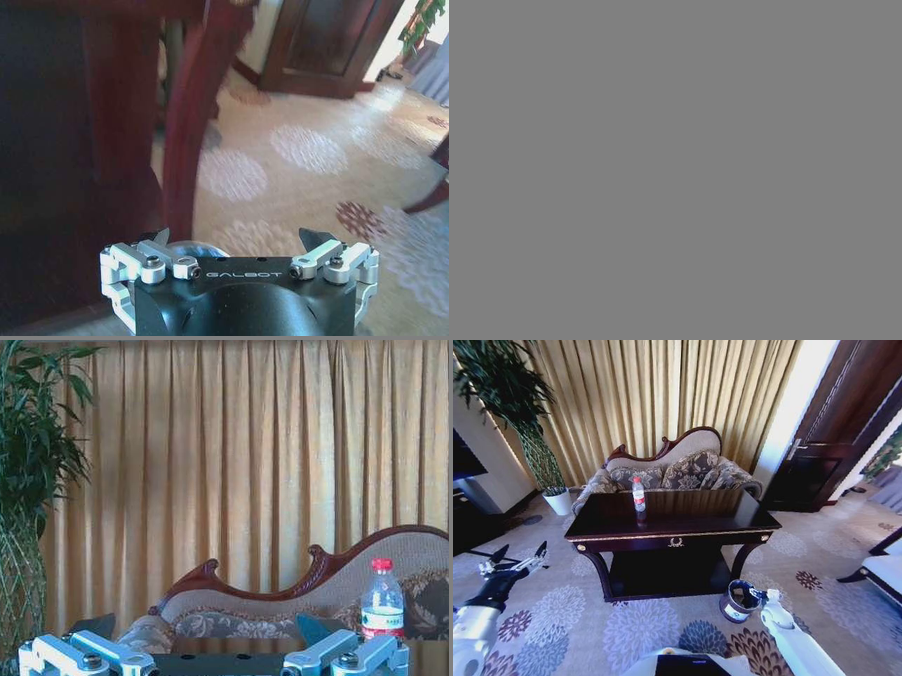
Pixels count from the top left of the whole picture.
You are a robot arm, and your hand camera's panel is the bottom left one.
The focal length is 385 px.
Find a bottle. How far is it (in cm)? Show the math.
Pixel: (382, 599)
Opposite edges: (363, 597), (403, 597)
Size in the image = 403 − 363 = 40 px
Real size ≈ 6.5 cm
Depth = focal length × real size / size in the image = 385 × 6.5 / 40 = 62.6 cm
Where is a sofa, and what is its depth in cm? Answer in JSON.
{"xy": [304, 605], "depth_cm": 195.3}
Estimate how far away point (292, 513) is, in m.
2.557
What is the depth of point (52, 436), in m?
1.968
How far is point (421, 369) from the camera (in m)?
2.547
